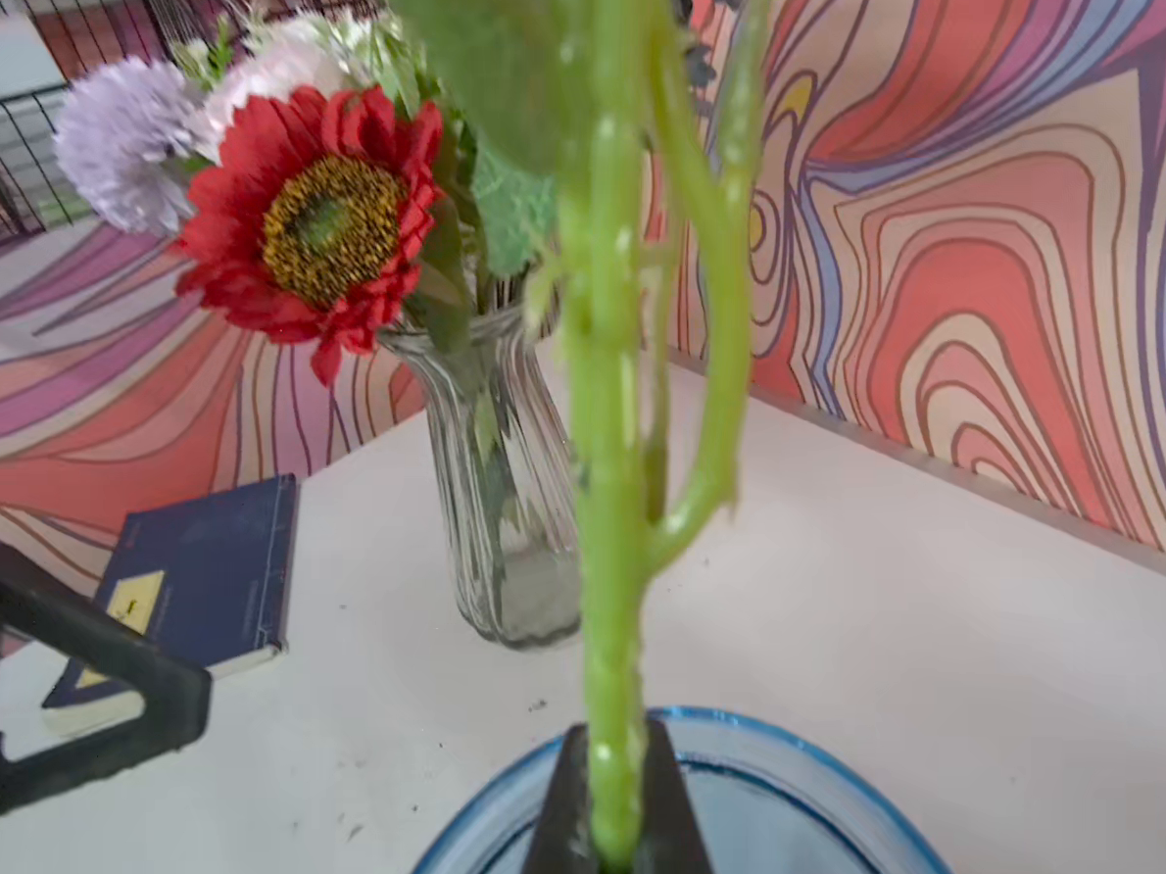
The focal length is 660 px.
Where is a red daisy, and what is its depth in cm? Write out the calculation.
Location: (306, 233)
Edges: (246, 328), (387, 99)
Apparent size = √((387 − 246)² + (328 − 99)²) = 269 px
True size ≈ 8.5 cm
Distance from the camera = focal length × true size ÷ apparent size = 660 × 8.5 ÷ 269 = 20.9 cm
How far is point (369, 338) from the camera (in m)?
0.209
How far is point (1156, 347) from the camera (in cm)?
38.4
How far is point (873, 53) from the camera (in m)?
0.439
